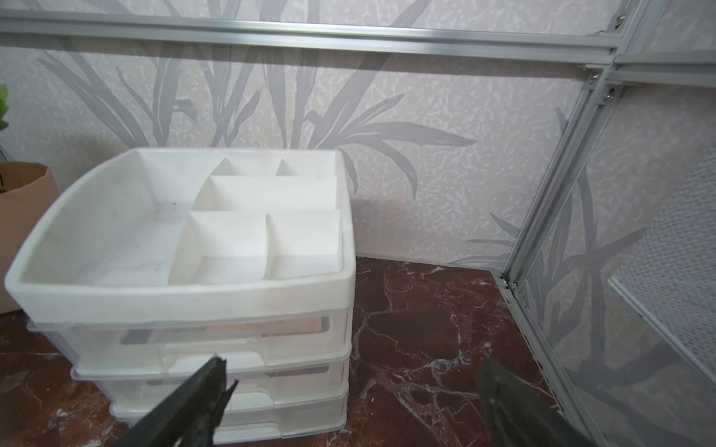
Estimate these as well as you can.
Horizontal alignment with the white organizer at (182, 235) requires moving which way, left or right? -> Left!
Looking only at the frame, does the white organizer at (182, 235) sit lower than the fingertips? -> No.
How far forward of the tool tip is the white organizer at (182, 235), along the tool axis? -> 11.1 centimetres along the approach axis.
